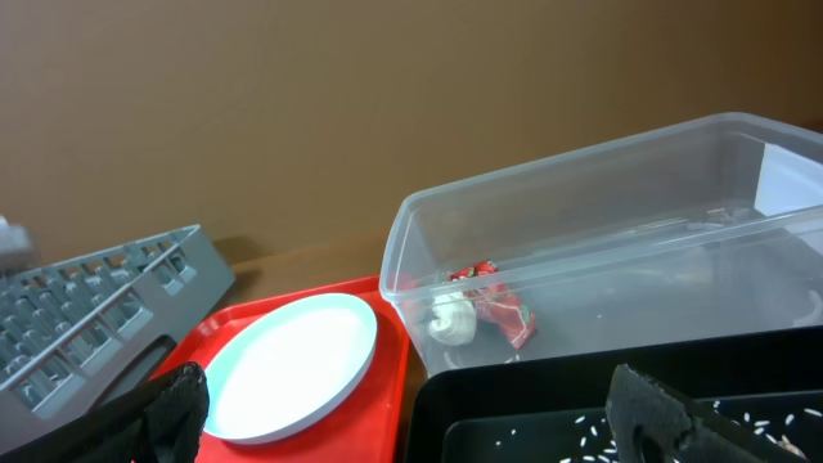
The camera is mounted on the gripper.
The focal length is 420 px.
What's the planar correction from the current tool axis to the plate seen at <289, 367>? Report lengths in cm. 11.8 centimetres left; 22.3 centimetres down
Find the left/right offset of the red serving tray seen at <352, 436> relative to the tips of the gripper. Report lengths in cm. 4.2 centimetres left
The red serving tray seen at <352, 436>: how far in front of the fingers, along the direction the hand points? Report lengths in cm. ~14.9 centimetres
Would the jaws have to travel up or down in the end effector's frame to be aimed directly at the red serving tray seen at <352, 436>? down
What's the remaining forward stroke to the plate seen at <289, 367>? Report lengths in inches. ~9.7 inches
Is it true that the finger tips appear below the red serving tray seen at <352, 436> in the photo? no
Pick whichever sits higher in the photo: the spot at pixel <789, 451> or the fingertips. the fingertips
